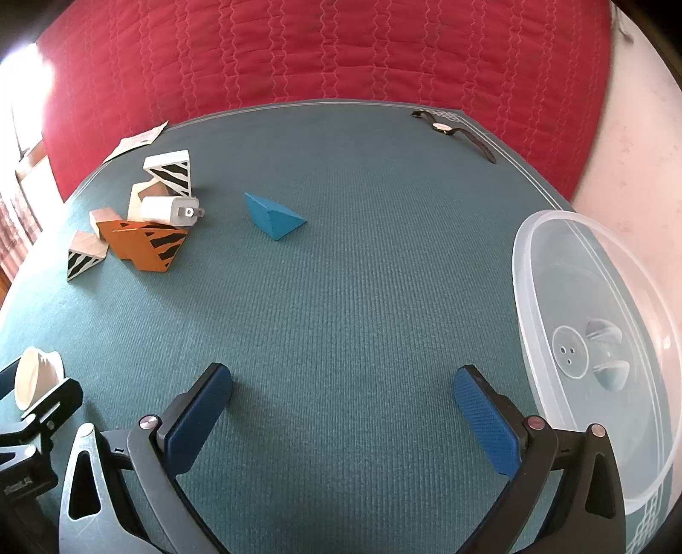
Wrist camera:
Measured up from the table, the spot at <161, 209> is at 2.7 centimetres.
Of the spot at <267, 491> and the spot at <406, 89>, the spot at <267, 491> is lower.
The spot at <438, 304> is 0.0 centimetres above the table.
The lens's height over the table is 11.6 centimetres.
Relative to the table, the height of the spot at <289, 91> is 2.1 centimetres.
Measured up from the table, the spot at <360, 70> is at 6.4 centimetres.
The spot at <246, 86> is 4.5 centimetres above the table.
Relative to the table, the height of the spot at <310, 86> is 2.9 centimetres.
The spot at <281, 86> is 3.4 centimetres above the table.
